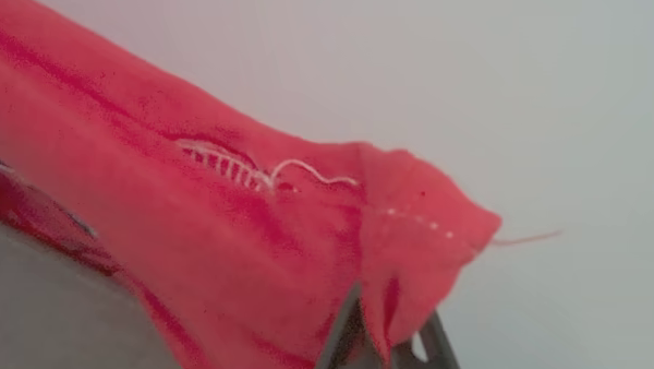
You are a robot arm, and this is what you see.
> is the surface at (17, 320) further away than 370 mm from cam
Nope
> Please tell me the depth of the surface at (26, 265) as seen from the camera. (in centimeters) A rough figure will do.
25 cm
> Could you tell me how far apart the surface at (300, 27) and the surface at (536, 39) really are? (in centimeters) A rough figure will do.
12 cm
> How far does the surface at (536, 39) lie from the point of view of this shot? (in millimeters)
264 mm
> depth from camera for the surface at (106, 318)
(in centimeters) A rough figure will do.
24 cm
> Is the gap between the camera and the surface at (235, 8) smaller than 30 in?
Yep
